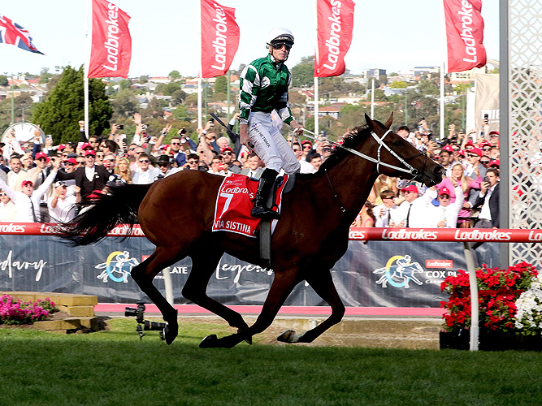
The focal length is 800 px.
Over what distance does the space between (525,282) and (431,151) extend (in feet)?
20.4

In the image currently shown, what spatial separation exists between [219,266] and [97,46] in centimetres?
1510

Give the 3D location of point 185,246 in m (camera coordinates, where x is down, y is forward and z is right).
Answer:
(0.34, 6.29, -0.67)

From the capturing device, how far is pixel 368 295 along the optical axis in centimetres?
945

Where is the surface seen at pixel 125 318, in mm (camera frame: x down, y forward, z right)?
(1253, 8676, -1574)

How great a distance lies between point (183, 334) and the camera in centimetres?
777

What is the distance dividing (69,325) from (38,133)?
10025 mm

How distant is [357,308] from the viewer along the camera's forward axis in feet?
30.7

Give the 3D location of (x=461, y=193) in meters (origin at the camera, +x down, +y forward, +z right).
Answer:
(-0.12, 10.04, 2.38)

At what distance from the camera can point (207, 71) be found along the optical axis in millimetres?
22933

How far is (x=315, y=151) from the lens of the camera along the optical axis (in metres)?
12.8

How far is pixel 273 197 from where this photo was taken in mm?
6020

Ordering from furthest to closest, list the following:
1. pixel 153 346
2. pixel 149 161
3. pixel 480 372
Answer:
1. pixel 149 161
2. pixel 153 346
3. pixel 480 372

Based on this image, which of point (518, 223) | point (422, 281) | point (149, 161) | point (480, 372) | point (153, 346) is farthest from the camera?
point (149, 161)

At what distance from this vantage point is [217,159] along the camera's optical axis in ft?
38.7

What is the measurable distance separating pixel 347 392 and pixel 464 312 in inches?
92.4

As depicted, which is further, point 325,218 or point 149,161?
point 149,161

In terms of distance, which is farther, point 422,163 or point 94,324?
point 94,324

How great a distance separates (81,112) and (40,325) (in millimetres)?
38441

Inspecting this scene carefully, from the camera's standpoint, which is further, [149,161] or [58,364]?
[149,161]

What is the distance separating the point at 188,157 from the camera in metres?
11.8

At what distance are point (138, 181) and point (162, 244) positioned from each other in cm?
580

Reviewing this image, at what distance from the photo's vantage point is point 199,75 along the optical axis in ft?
85.5
